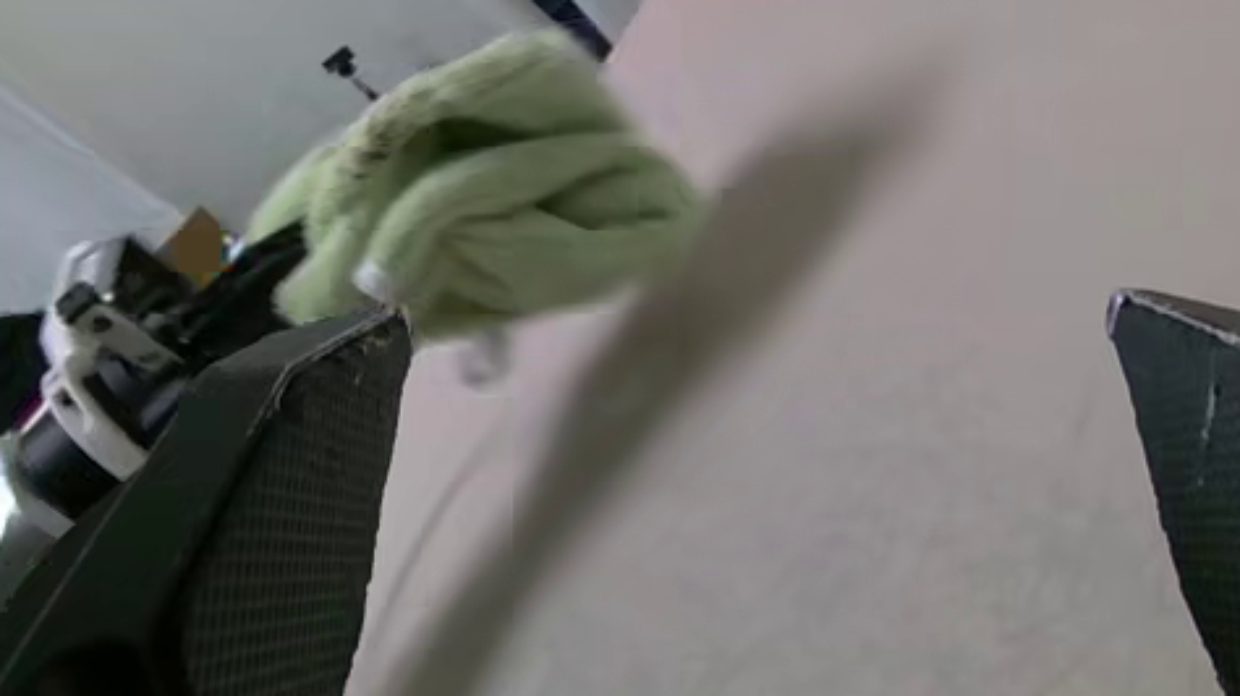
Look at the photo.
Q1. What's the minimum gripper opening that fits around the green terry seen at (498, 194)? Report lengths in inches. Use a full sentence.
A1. The green terry seen at (498, 194) is roughly 3.4 in across.

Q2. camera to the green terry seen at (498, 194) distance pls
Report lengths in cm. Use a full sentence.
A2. In this image, the depth of the green terry seen at (498, 194) is roughly 33.4 cm.

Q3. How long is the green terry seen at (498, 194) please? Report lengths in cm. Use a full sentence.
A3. The real-world length of the green terry seen at (498, 194) comes to approximately 12.7 cm.

